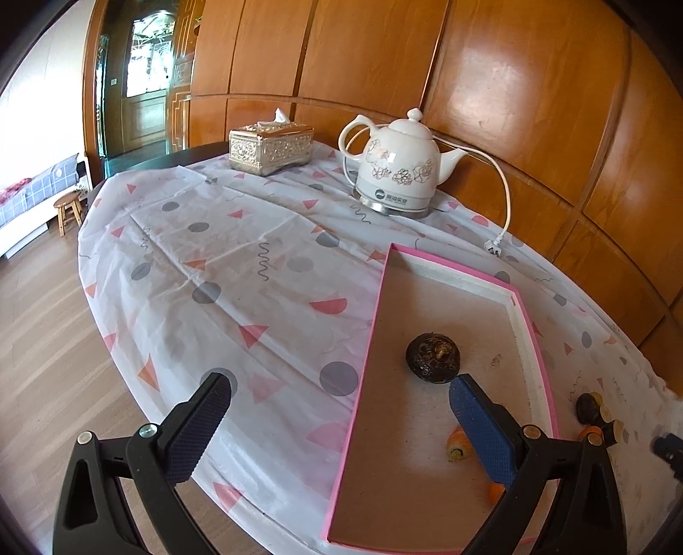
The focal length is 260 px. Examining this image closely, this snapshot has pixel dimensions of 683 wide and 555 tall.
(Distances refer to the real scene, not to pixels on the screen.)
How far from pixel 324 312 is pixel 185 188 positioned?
387 mm

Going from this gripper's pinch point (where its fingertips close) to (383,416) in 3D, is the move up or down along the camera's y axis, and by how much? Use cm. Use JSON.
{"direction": "down", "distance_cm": 5.2}

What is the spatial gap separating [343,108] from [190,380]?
663 millimetres

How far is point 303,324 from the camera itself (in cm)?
23.0

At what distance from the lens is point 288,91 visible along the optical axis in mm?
577

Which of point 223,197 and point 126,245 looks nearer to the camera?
point 126,245

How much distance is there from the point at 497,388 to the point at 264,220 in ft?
1.161

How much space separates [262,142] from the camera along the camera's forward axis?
1.407ft

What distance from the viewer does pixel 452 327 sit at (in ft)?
0.847

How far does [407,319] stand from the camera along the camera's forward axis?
255 millimetres

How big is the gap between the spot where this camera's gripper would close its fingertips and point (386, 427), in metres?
0.079

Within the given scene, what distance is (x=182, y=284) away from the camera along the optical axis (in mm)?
234

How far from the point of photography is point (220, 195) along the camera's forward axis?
1.289 feet

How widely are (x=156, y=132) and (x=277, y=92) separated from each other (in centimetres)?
363.0

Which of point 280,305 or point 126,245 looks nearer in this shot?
point 280,305

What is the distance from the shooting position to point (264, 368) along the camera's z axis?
0.191 m

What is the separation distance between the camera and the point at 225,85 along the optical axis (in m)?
0.684

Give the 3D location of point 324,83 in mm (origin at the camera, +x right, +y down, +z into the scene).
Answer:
(-38, -556, 515)

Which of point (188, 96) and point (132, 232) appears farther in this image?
point (188, 96)

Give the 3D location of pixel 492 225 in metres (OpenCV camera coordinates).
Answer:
(0.311, -0.147, 0.453)

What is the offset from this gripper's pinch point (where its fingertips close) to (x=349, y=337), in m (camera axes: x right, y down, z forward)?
(0.009, 0.000, 0.099)

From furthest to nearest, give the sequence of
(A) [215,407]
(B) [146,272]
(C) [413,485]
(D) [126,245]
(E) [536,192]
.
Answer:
(E) [536,192]
(D) [126,245]
(B) [146,272]
(C) [413,485]
(A) [215,407]

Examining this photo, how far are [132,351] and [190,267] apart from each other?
0.369ft

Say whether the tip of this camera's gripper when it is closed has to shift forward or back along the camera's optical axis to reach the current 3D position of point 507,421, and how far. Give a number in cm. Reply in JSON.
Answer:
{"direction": "back", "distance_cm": 6.2}

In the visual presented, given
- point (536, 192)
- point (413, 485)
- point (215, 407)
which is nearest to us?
point (215, 407)

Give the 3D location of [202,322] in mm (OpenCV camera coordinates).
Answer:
(-120, 22, 208)

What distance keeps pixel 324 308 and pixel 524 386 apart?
0.228 m
